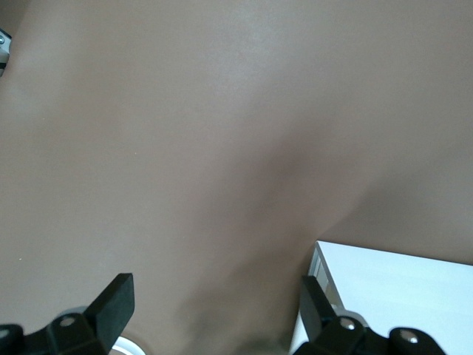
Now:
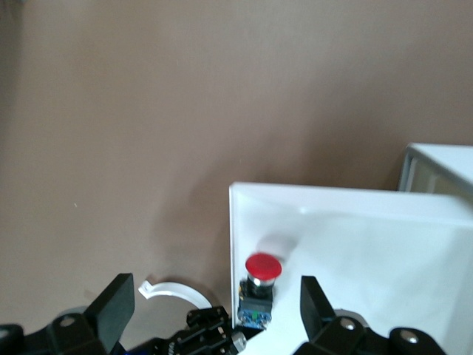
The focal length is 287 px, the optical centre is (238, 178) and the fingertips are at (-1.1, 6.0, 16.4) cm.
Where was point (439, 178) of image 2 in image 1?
[328, 283]
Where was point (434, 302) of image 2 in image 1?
out of view
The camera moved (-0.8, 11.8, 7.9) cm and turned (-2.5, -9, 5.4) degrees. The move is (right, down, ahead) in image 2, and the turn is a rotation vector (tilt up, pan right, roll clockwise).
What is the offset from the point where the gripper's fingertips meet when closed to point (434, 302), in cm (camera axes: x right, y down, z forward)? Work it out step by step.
Same point in image 1: out of view, so can't triangulate
Depth ≈ 28.8 cm
Right of the camera ≈ 19.9 cm
Down from the camera ≈ 12.6 cm
Offset = (right, down, depth) - fingertips = (19.9, 12.6, 28.8) - (-1.1, 6.0, 16.4) = (21.0, 6.6, 12.4) cm
Would closing now pinch that exact spot? no
